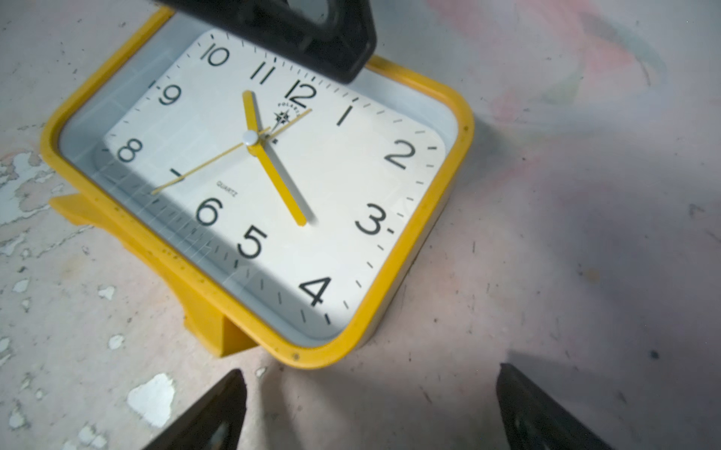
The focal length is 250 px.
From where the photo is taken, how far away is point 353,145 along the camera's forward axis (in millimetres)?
115

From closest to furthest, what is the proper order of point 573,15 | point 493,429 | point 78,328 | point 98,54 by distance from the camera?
point 493,429 → point 78,328 → point 573,15 → point 98,54

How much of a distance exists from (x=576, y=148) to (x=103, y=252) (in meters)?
0.244

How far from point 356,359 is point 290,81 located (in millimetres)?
127

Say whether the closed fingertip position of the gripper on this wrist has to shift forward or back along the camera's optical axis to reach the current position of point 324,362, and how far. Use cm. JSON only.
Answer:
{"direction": "back", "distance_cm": 1.9}

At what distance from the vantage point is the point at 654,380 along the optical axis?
0.094 meters

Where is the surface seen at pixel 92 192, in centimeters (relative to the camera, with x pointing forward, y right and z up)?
(10.4, -11.2, 1.5)

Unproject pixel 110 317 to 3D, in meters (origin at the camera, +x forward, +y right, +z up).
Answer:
(0.119, -0.119, -0.037)

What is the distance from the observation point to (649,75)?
0.440ft

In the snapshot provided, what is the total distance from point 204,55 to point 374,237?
13.3cm

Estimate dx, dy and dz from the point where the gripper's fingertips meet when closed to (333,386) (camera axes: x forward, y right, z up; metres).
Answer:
(0.007, -0.013, -0.007)

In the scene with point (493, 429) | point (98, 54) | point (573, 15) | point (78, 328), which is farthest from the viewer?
point (98, 54)

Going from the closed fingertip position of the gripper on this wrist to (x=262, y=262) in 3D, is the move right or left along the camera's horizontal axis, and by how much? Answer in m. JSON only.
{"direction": "left", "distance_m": 0.041}

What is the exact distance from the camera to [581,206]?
0.382ft

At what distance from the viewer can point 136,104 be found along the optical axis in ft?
0.425

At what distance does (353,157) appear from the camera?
11.3cm

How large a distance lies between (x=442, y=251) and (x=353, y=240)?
43 mm

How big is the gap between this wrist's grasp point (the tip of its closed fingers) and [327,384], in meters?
0.019

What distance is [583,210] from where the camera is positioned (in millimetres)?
116

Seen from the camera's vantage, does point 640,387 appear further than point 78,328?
No

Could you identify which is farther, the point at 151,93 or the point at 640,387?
the point at 151,93

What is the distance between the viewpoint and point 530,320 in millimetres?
103

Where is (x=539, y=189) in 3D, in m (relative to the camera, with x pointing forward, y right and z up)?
(0.120, 0.084, 0.019)

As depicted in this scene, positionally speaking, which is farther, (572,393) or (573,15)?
(573,15)

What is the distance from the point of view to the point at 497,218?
4.63 inches

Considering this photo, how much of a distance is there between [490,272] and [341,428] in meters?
0.085

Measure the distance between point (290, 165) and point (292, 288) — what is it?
52mm
